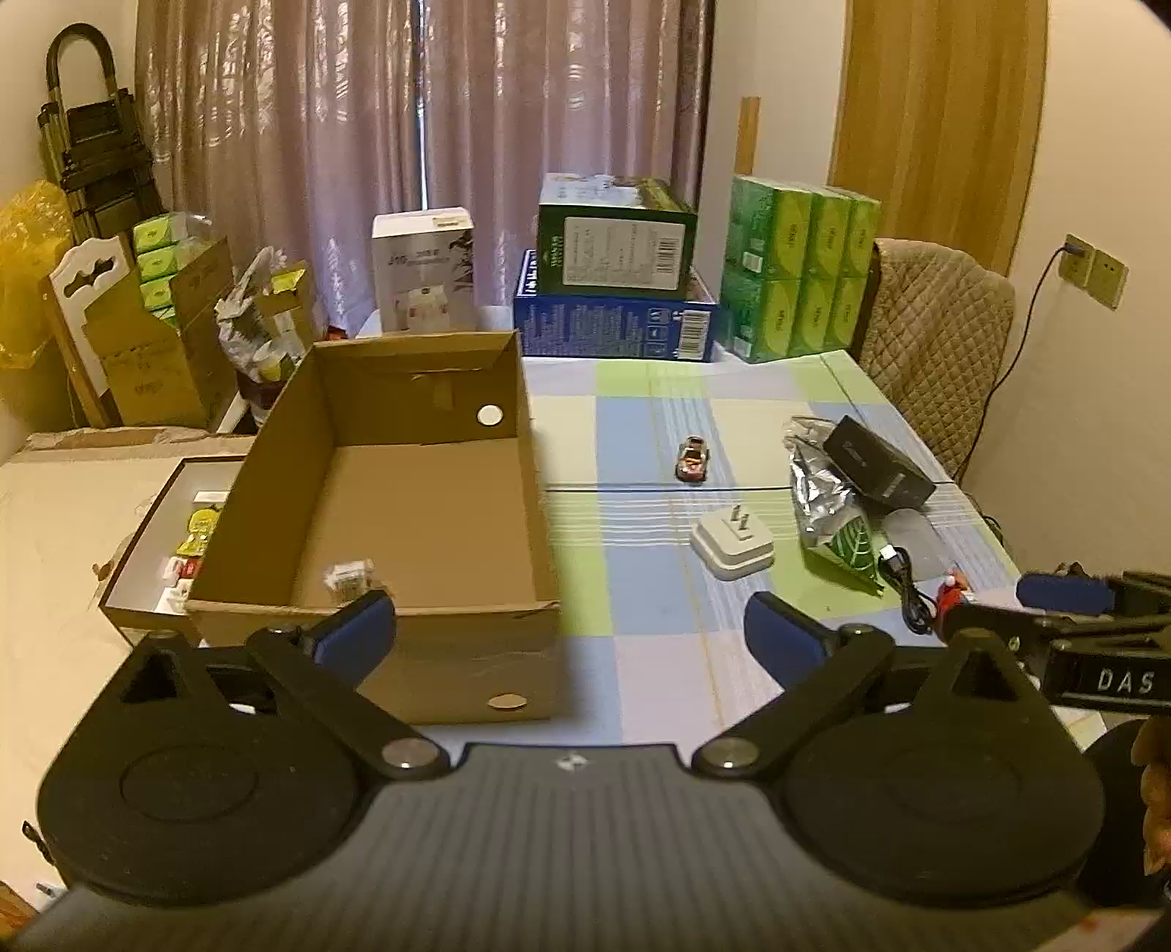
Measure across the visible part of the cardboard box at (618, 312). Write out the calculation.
Actual span: about 27.8 cm
Edges: (513, 300), (715, 324)
Apparent span = sqrt((715 - 513)^2 + (324 - 300)^2) = 203 px
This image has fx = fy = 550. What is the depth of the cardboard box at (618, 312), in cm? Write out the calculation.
Depth = focal length * actual span / apparent span = 550 * 27.8 / 203 = 75.3 cm
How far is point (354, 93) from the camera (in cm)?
127.3
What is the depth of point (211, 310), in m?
1.095
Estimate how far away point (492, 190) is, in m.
1.520
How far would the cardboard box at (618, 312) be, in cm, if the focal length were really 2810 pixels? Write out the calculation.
Depth = focal length * actual span / apparent span = 2810 * 27.8 / 203 = 384.8 cm
